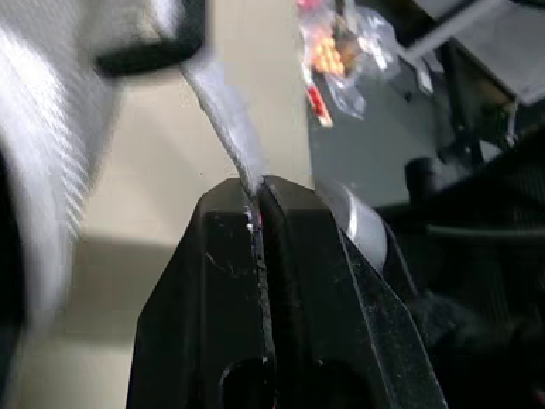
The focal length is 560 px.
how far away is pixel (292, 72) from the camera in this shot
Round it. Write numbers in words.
Twenty-two centimetres

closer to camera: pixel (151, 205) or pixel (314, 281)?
Pixel (314, 281)

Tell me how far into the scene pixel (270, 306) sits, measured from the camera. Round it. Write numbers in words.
Seven centimetres

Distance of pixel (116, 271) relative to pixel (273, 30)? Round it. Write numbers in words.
Thirteen centimetres

